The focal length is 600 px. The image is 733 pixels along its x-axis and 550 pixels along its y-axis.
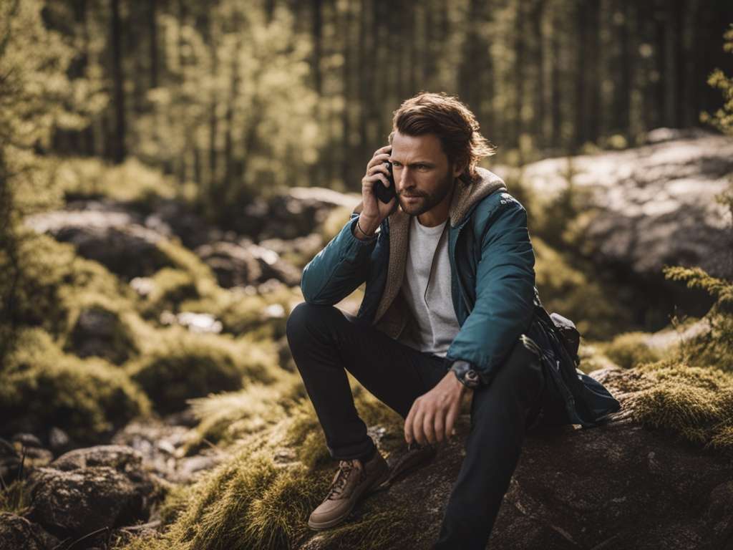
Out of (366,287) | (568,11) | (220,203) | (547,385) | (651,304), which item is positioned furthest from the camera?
(568,11)

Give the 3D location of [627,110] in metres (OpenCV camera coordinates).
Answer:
(11.53, -7.26, 26.41)

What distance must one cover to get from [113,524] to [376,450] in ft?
7.37

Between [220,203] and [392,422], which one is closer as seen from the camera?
[392,422]

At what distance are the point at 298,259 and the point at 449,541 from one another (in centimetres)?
979

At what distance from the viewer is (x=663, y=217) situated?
876cm

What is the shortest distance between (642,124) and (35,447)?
27.7 m

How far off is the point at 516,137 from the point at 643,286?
73.2 feet

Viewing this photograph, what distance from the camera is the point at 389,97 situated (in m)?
31.1

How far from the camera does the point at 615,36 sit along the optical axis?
92.7 ft

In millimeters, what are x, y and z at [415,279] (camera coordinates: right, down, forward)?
(302, 29, 3682)

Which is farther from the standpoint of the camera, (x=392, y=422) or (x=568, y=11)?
(x=568, y=11)

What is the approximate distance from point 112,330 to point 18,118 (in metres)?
3.10

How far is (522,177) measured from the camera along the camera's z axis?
11867mm

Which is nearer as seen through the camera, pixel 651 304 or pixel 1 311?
pixel 1 311

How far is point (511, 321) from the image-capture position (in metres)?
2.86

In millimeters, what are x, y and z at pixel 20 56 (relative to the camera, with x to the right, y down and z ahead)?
(-4628, -2924, 7988)

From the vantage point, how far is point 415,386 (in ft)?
11.7

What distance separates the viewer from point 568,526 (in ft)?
10.3

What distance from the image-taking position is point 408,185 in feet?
11.4

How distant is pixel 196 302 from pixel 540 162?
7756 mm

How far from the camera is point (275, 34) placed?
16.8 meters

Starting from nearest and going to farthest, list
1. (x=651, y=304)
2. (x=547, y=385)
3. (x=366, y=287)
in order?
(x=547, y=385), (x=366, y=287), (x=651, y=304)
